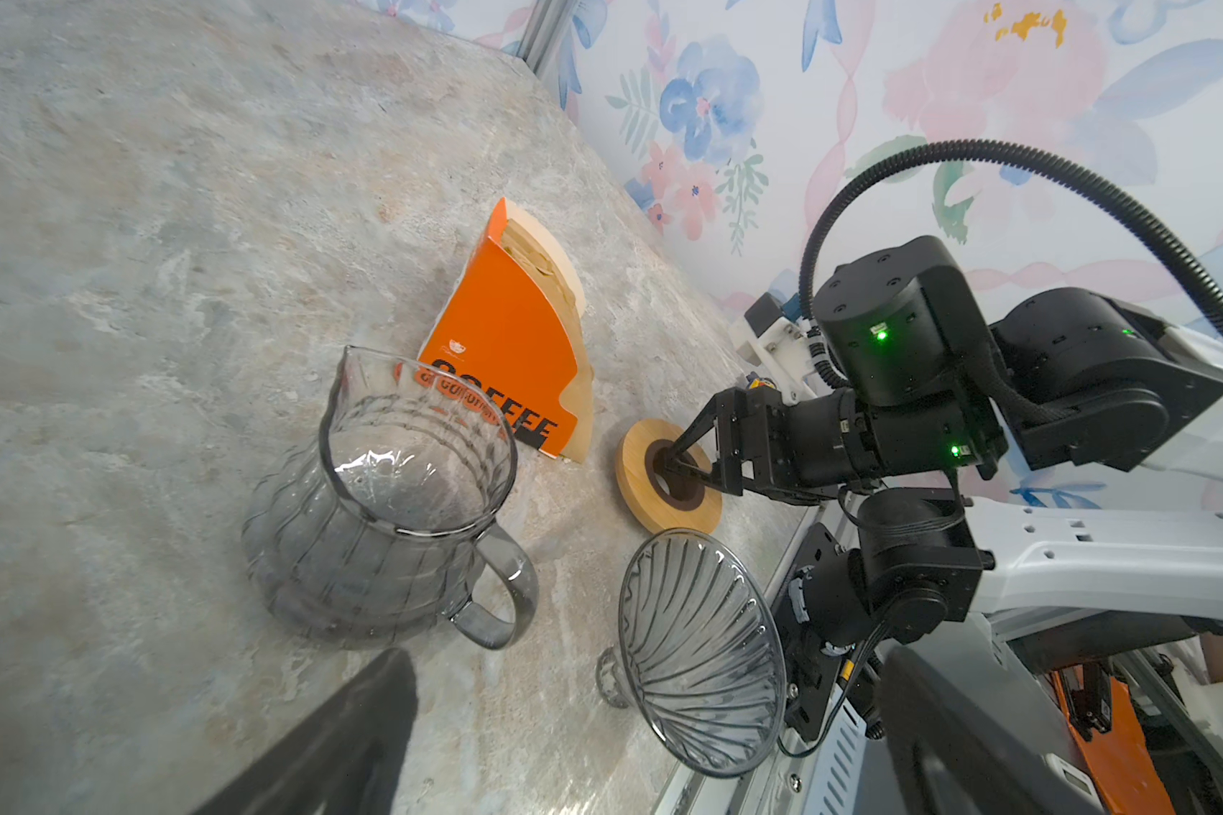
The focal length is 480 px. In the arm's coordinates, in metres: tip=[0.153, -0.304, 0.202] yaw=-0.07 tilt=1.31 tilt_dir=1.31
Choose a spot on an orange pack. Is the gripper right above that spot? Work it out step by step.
Orange pack: at (503, 340)
Where the gripper would land: (388, 806)
Error right in the image ≈ -0.024 m, ignoring height (the point only appears right of the landing spot because of the viewpoint)
Error up in the image ≈ 0.202 m
Image right, in the arm's axes = (cos(yaw), sin(yaw)) = (cos(-0.07), sin(-0.07)) = (0.998, -0.070)
Image up, in the arm's axes = (-sin(yaw), cos(yaw)) = (0.070, 0.998)
Move = error right × image right + error up × image up = -0.024 × (0.998, -0.070) + 0.202 × (0.070, 0.998) = (-0.010, 0.203) m
New position = tip + move = (0.153, -0.304) + (-0.010, 0.203) = (0.143, -0.101) m
Distance to move = √((-0.010)² + 0.203²) = 0.203 m
Lined up (within 0.02 m)? 0.203 ≥ 0.02, so no
